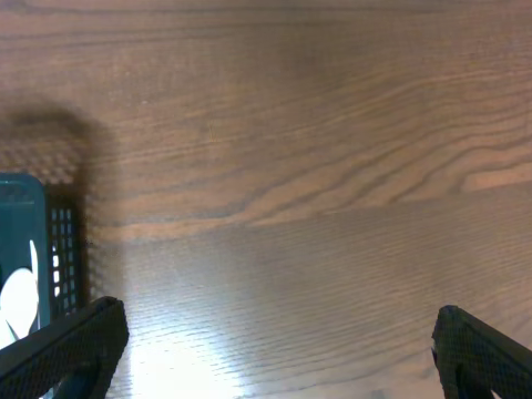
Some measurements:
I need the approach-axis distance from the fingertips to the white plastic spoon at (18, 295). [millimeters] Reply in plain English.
The along-axis distance from the fingertips to the white plastic spoon at (18, 295) works out to 179 mm.
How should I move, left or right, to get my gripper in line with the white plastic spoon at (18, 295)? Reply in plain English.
In this image, the white plastic spoon at (18, 295) sits on the gripper's left.
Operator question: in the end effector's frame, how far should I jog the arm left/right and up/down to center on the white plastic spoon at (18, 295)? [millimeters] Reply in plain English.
The sideways and vertical offset from the gripper's axis to the white plastic spoon at (18, 295) is 232 mm to the left and 140 mm down.
